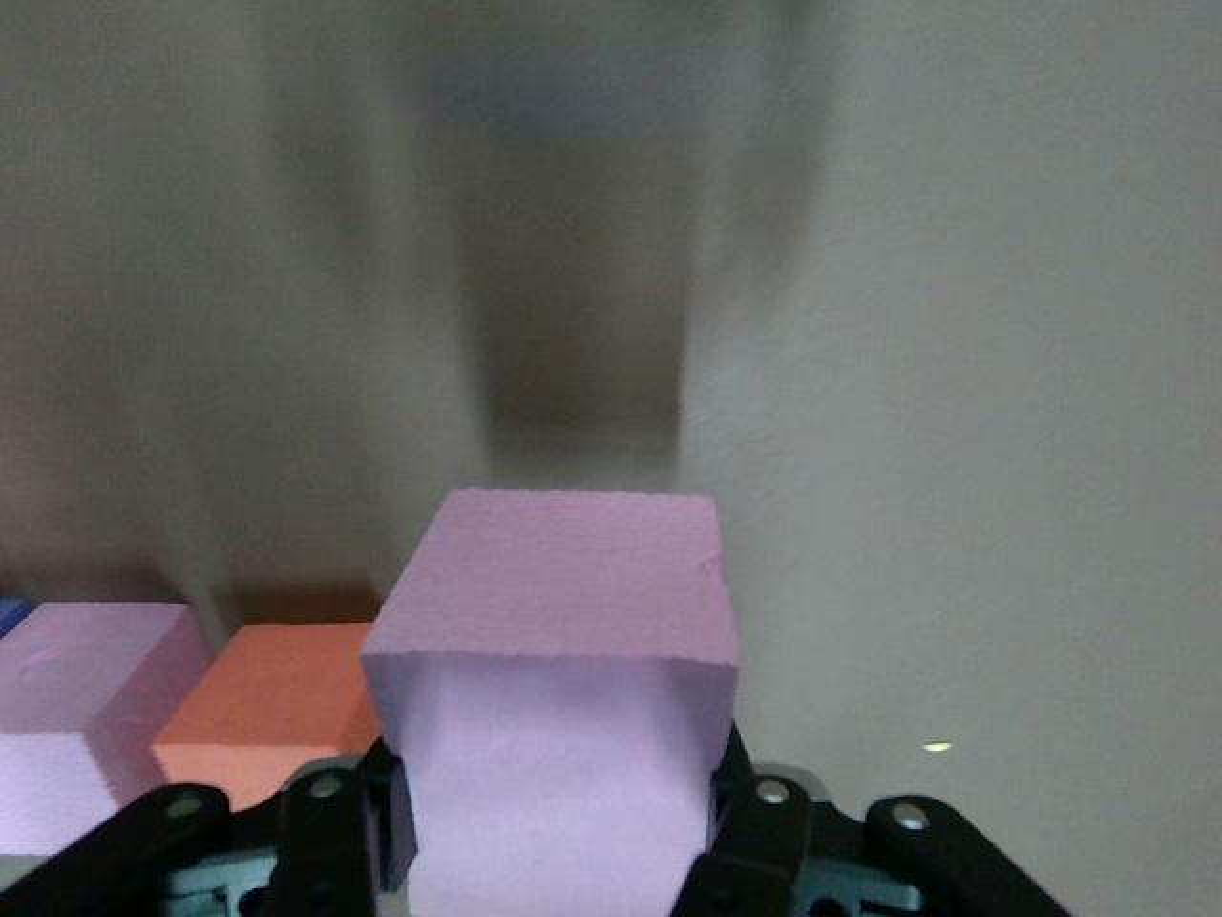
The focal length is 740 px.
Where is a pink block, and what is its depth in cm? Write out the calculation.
Pixel: (554, 644)
Edge pixels: (375, 703), (732, 703)
Size in the image = 732 - 375 = 357 px
Real size ≈ 5.7 cm
Distance from the camera = focal length · real size / size in the image = 740 · 5.7 / 357 = 11.8 cm
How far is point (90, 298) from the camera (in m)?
0.23
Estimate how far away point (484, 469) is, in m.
0.25
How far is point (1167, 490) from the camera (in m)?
0.24
